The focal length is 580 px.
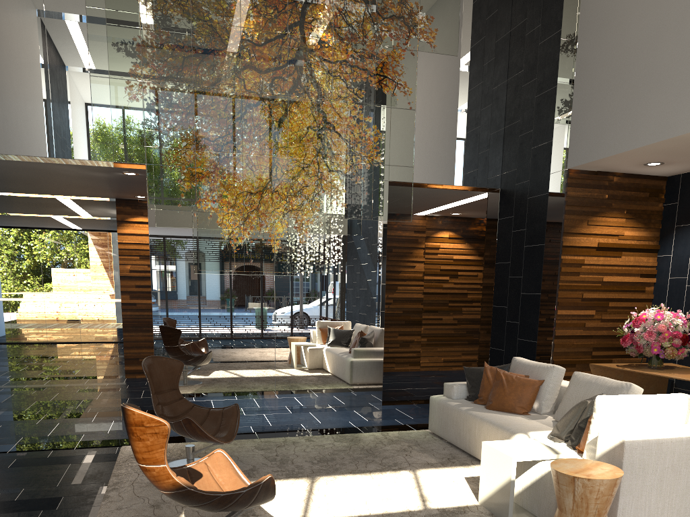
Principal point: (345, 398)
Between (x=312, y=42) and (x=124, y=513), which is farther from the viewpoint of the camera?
(x=312, y=42)

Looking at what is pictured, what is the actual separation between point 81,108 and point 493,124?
4.80 metres

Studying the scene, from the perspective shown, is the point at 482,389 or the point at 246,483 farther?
the point at 482,389

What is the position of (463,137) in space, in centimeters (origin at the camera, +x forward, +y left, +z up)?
(723, -147, 324)

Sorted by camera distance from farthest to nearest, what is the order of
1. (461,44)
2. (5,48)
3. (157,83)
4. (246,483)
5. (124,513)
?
(461,44) > (5,48) > (157,83) > (124,513) > (246,483)

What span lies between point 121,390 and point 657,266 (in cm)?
720

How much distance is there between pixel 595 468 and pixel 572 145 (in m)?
4.25

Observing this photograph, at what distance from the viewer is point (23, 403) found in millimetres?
7367

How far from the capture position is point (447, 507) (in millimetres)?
4076

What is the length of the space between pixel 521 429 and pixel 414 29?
428 centimetres

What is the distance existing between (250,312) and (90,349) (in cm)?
804

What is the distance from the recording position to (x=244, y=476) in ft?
11.7

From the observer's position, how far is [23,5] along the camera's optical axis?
5769 millimetres

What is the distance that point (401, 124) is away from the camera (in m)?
6.08

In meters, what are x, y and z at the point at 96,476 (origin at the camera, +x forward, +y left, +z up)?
(4.65, 1.99, -0.63)

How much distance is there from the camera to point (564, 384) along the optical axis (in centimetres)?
523

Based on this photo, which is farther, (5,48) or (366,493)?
(5,48)

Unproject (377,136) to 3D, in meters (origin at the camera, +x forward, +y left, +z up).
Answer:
(6.03, -0.33, 2.71)

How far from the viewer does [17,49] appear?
19.1 feet

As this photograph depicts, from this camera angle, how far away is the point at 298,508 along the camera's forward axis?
402 cm

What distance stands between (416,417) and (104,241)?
36.4 feet

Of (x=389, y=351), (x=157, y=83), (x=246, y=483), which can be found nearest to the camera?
(x=246, y=483)

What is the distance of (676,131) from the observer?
15.9ft
